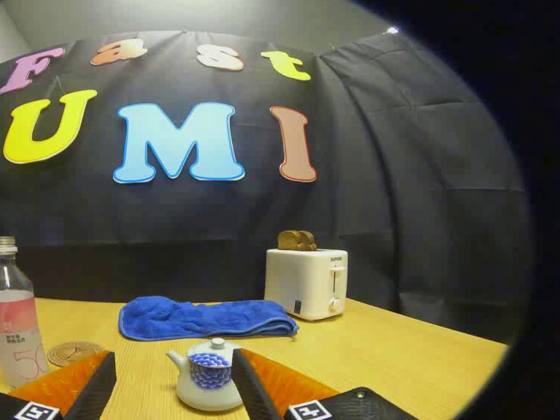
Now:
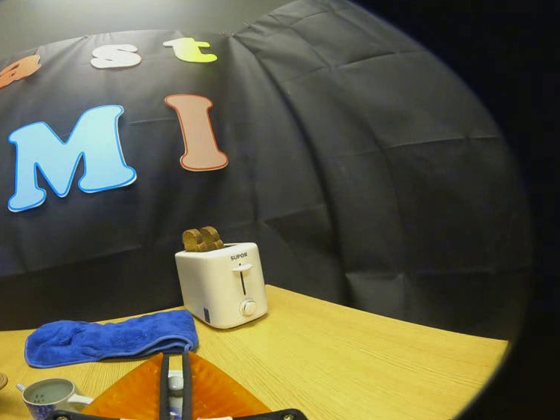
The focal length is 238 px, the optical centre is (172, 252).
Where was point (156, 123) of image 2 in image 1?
[258, 128]
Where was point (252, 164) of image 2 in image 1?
[335, 182]
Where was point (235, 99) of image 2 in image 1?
[324, 119]
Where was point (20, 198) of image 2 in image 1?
[127, 170]
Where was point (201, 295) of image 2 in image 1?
[295, 288]
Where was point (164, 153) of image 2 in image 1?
[263, 157]
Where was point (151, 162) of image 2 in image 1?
[252, 163]
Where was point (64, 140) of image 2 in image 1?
[177, 126]
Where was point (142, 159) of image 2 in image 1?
[246, 159]
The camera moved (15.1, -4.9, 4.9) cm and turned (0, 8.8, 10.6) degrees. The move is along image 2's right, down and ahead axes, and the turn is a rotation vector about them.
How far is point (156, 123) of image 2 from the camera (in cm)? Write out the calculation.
Match in image 1: (258, 128)
Lens distortion: too large to triangulate
Estimated depth ≈ 63.8 cm
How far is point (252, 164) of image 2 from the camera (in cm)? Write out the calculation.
Match in image 1: (335, 182)
Lens distortion: too large to triangulate
Estimated depth ≈ 70.5 cm
